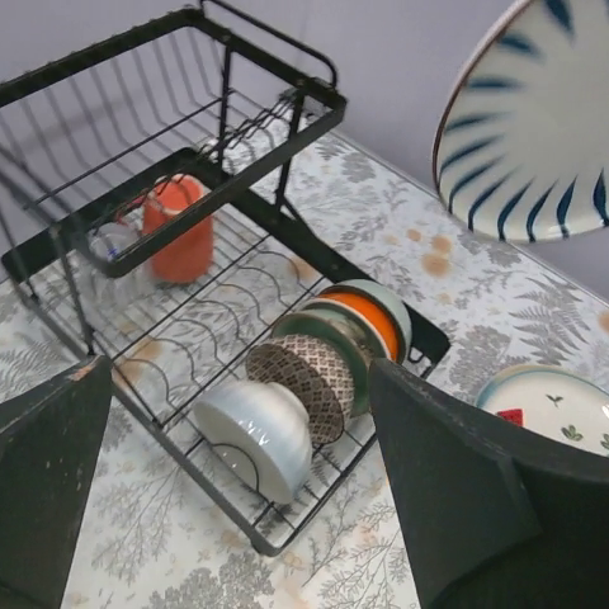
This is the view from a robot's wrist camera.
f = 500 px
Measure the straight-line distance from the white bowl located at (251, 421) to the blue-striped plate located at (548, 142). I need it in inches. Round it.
11 in.
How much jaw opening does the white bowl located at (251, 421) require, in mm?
103 mm.
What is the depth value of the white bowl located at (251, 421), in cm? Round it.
39 cm.
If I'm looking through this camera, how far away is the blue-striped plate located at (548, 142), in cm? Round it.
30 cm.
